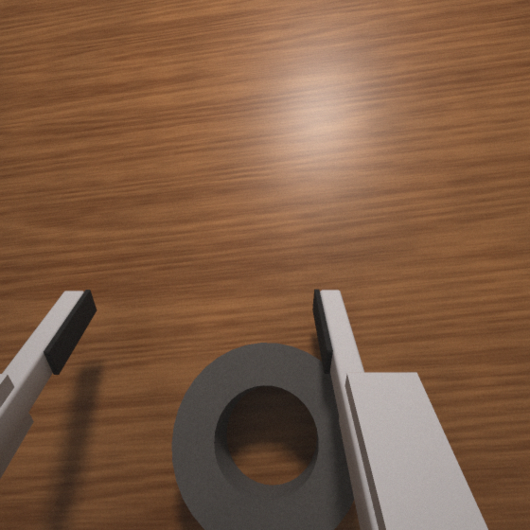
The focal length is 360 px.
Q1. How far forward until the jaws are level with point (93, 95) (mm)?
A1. Approx. 104 mm

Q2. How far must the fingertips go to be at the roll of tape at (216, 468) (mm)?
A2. Approx. 54 mm

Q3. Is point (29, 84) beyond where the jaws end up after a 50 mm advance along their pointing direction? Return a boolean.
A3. True

